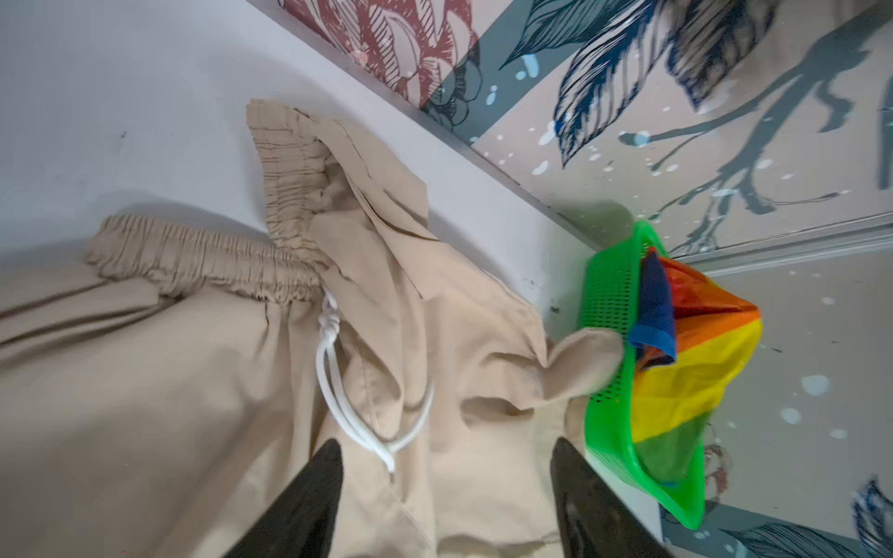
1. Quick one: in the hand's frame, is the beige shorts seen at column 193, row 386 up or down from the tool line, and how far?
55 mm down.
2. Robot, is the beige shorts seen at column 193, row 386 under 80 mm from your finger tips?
No.
